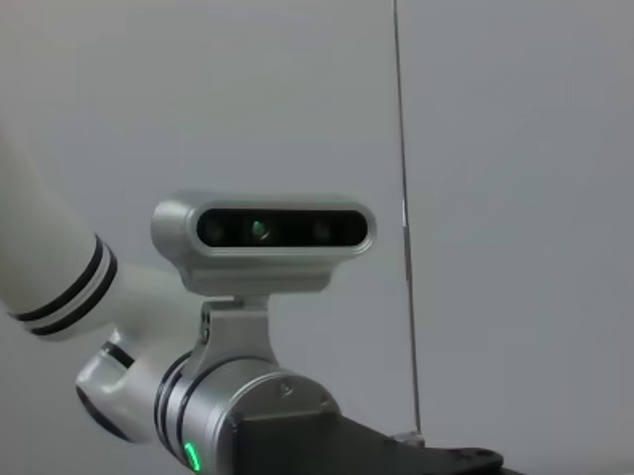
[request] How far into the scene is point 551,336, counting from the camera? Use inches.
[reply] 31.5 in.
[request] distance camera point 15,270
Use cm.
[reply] 43.9 cm.
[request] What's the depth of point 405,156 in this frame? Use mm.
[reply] 786 mm.
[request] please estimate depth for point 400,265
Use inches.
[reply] 31.2 in.
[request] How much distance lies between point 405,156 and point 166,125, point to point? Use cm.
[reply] 19.5 cm.
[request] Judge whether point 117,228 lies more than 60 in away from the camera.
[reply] No.
